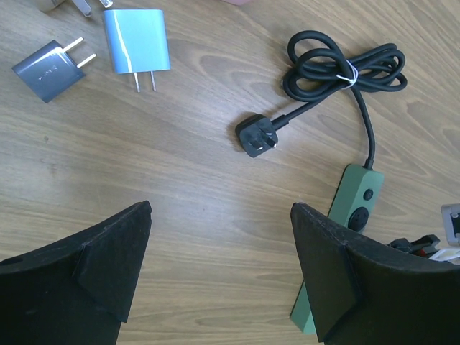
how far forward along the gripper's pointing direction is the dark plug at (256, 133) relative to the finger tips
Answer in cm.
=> The dark plug at (256, 133) lies ahead of the gripper tips, along the gripper axis, by 12.4 centimeters.
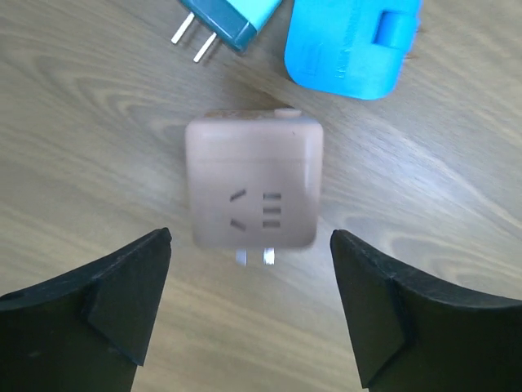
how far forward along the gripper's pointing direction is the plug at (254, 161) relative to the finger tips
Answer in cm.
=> The plug at (254, 161) lies ahead of the gripper tips, along the gripper axis, by 1.1 centimeters.
